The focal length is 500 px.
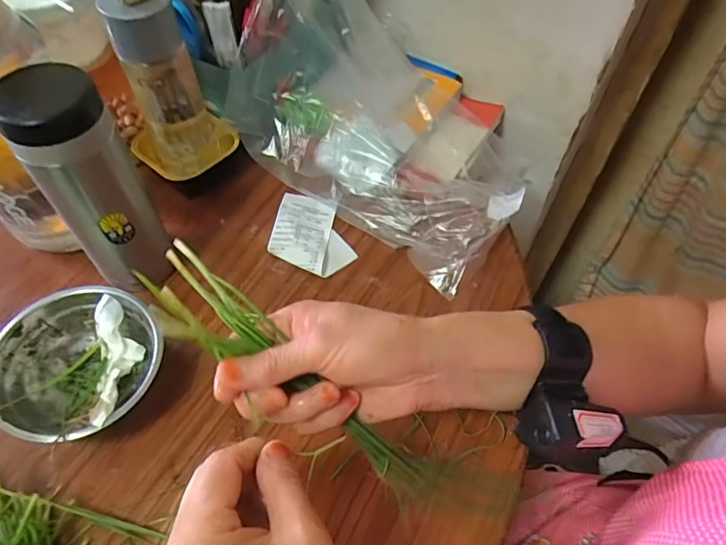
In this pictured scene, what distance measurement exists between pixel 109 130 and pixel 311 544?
1.010ft

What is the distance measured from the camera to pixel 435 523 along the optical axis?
334 millimetres

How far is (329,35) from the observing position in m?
0.479

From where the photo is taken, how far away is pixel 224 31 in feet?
1.520

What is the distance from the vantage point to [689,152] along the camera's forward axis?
652 mm

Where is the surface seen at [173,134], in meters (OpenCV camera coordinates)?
(-0.174, -0.124, 0.484)

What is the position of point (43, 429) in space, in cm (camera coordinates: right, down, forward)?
(-23.4, 11.6, 36.1)

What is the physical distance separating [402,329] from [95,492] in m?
0.258

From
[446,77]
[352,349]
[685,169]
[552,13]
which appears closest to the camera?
[352,349]

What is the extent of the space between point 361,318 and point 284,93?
1.033 feet

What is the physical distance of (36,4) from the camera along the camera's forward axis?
0.432 meters

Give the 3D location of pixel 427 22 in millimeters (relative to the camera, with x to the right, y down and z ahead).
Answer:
(69, -259, 560)

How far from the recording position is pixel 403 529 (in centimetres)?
33.5

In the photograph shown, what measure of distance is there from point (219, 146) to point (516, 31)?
0.323 meters

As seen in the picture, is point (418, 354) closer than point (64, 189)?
Yes

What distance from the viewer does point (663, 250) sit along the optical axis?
803mm

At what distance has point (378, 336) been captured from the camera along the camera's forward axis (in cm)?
28.1

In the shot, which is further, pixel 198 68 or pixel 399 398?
pixel 198 68

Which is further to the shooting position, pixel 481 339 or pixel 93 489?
pixel 93 489

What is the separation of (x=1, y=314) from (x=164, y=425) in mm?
188

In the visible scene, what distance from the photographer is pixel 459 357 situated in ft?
0.969

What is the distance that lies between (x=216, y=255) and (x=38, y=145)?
0.181m

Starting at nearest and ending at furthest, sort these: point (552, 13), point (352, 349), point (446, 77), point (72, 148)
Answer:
point (352, 349) < point (72, 148) < point (552, 13) < point (446, 77)
